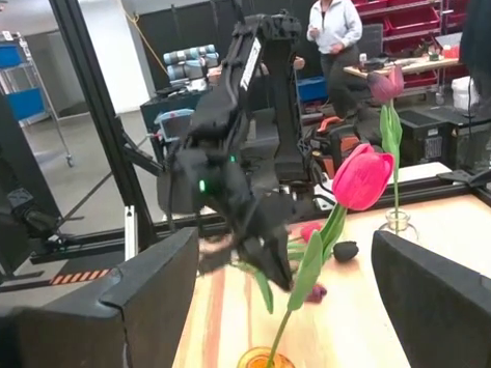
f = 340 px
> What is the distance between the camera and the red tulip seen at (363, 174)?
21.7 cm.
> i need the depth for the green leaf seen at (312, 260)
25.1 cm.
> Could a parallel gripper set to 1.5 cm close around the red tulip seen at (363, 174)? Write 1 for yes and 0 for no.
0
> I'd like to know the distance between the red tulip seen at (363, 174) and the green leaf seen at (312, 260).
7.7 cm.
